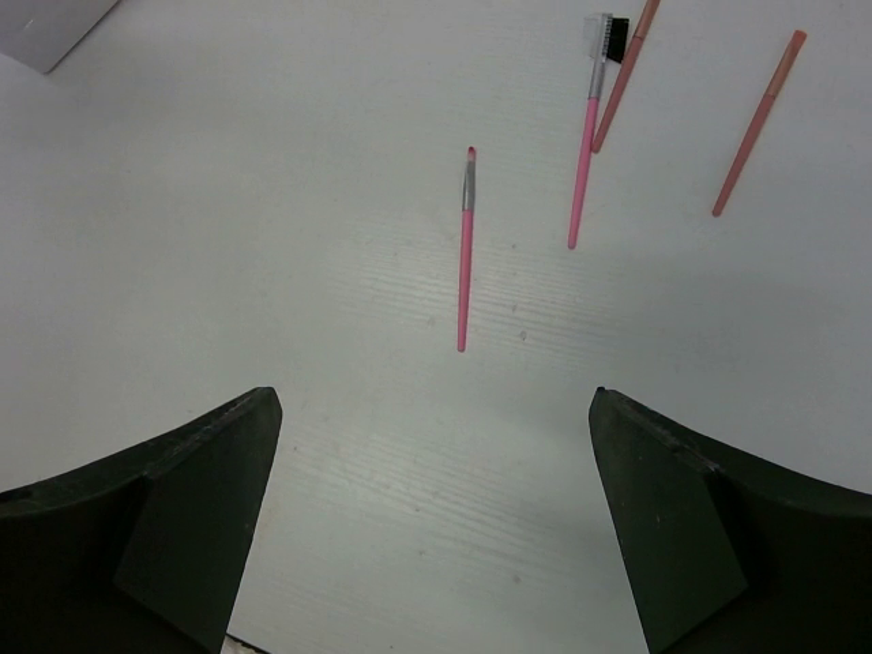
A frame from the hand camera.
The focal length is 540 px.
The lateral offset of the thin orange stick at [627, 75] from the gripper fingertips is 11cm right.
The gripper's remaining advance to be level with the thin orange stick at [627, 75] is 22cm.
